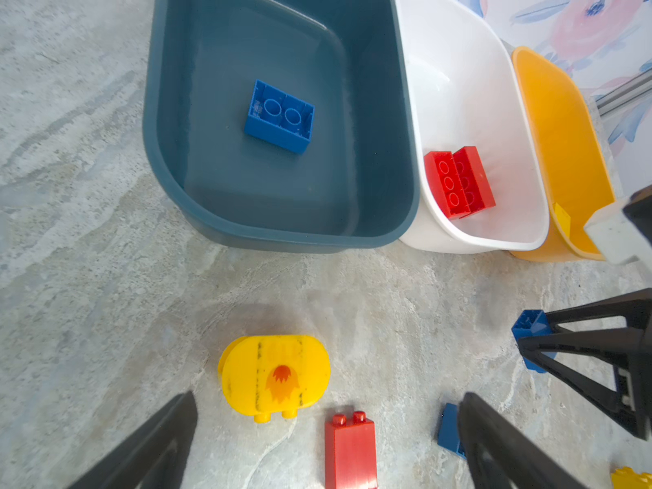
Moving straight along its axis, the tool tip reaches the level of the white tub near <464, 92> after 324 millimeters.
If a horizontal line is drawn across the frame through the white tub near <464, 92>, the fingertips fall below it.
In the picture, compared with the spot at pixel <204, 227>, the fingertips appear lower.
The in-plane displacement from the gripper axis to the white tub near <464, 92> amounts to 177 millimeters to the right and 99 millimeters up.
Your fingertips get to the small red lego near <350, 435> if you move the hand 17 millimeters to the right, 97 millimeters down and 50 millimeters forward.
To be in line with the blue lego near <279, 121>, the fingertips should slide 33 millimeters to the left.
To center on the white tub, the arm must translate right.
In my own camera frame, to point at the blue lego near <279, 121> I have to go up.
